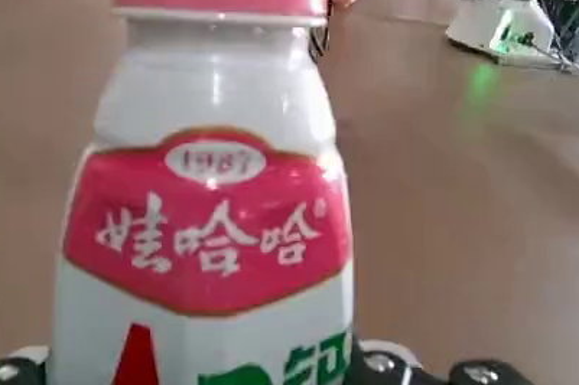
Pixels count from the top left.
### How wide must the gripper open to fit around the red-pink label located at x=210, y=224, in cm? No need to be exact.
3 centimetres

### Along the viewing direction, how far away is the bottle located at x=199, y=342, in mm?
85 millimetres

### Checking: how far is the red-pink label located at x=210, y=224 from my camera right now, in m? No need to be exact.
0.08 metres

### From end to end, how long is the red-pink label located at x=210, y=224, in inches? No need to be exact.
2 inches

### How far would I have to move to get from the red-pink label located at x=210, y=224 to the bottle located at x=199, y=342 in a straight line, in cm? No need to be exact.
2 centimetres

